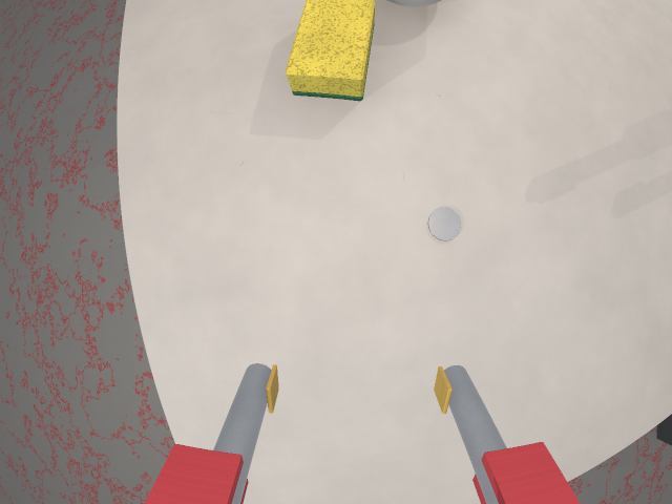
Q1. So how far away from us is the sponge located at column 332, row 49 in this picture, in centimeters? A rough figure will do.
A1. approximately 23 centimeters

Q2. So how far away from us is point column 255, row 92 in this picture, in centimeters? A rough figure will do.
A2. approximately 27 centimeters

Q3. So how far away from us is the coin located at column 444, row 224 in this picture, in centimeters? A rough figure will do.
A3. approximately 24 centimeters

Q4. So how far away from us is point column 601, row 93 in this picture, in centimeters? A rough figure will do.
A4. approximately 25 centimeters

